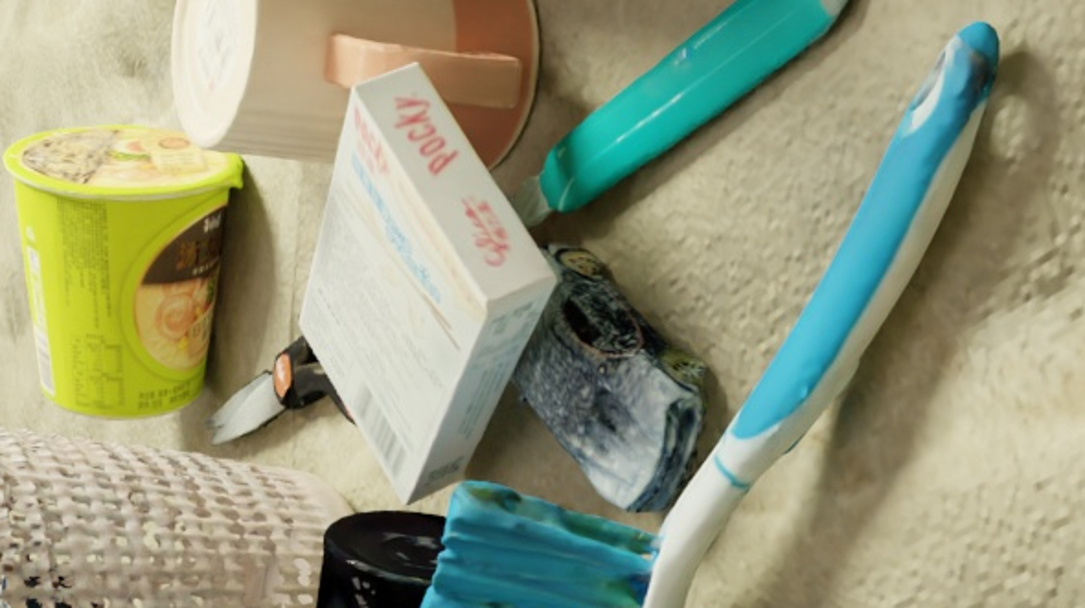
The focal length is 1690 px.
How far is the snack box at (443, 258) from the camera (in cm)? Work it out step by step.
Opposite edges: (415, 67), (404, 503)
Actual span ~ 14.4 cm
Apparent span = sqrt((415 - 404)**2 + (503 - 67)**2) = 436 px
Depth = focal length * actual span / apparent span = 1690 * 14.4 / 436 = 55.8 cm
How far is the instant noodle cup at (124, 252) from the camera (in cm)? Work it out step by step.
Opposite edges: (122, 124), (122, 418)
Actual span ~ 14.3 cm
Apparent span = 418 - 124 = 294 px
Depth = focal length * actual span / apparent span = 1690 * 14.3 / 294 = 82.2 cm
